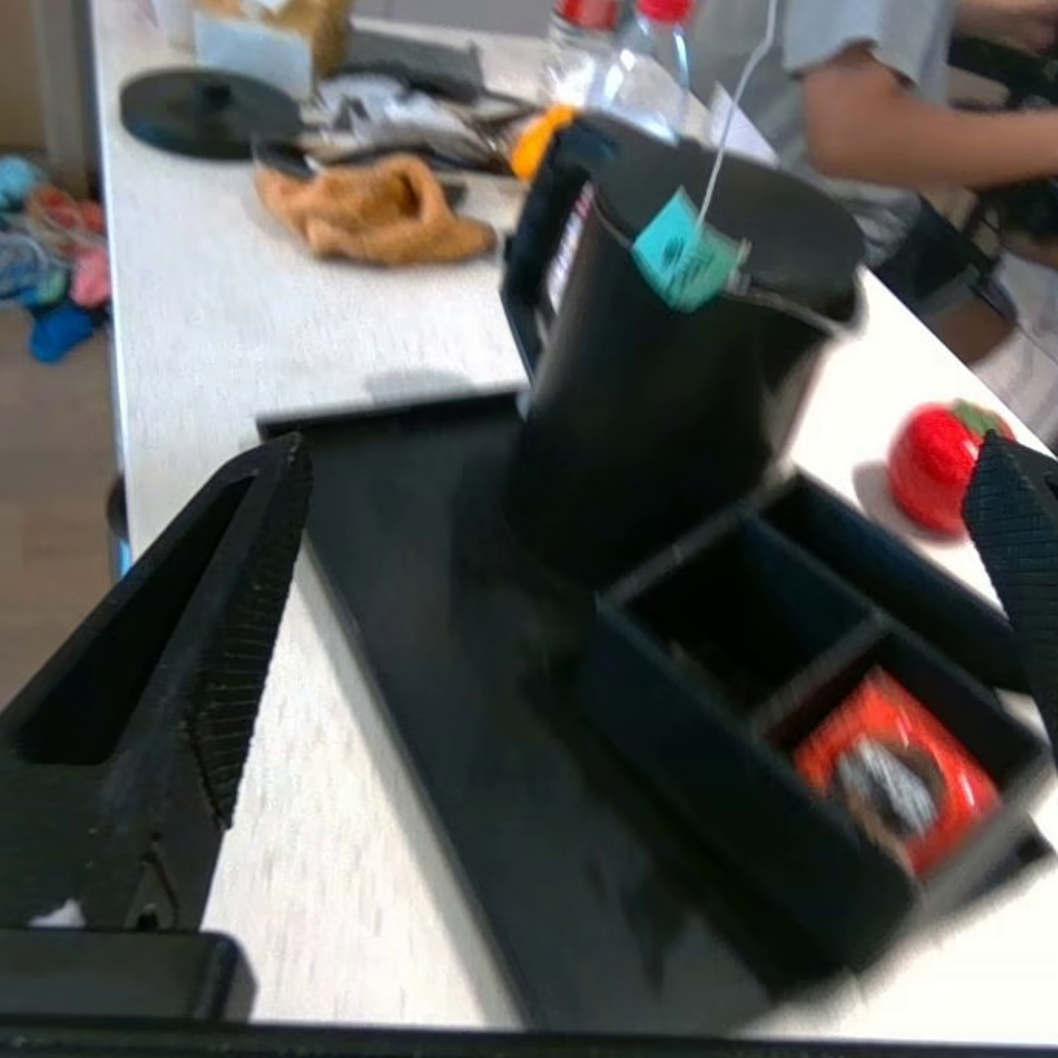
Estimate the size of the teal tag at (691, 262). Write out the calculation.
Actual size ≈ 3.9 cm
Edge pixels: (650, 222), (720, 291)
Size in pixels = √((720 − 650)² + (291 − 222)²) = 98 px
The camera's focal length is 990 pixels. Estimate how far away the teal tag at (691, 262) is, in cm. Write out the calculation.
Distance = focal length × actual size ÷ size in pixels = 990 × 3.9 ÷ 98 = 39.4 cm
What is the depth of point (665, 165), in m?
0.433
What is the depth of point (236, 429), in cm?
54.7
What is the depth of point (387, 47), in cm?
101.4
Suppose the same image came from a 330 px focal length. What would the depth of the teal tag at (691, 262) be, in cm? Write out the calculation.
Distance = focal length × actual size ÷ size in pixels = 330 × 3.9 ÷ 98 = 13.1 cm
